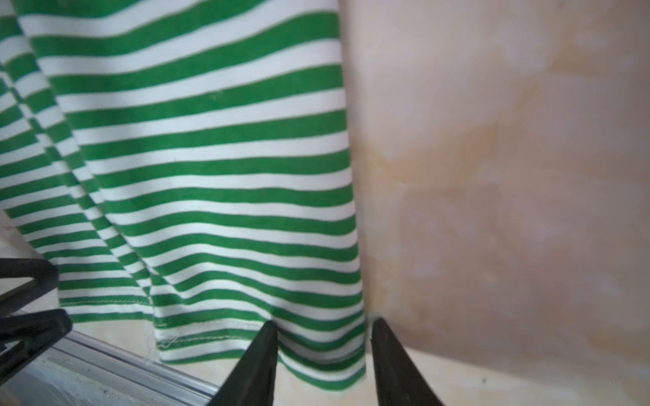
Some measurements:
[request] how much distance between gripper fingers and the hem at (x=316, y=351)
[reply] I estimate 0.7 cm.
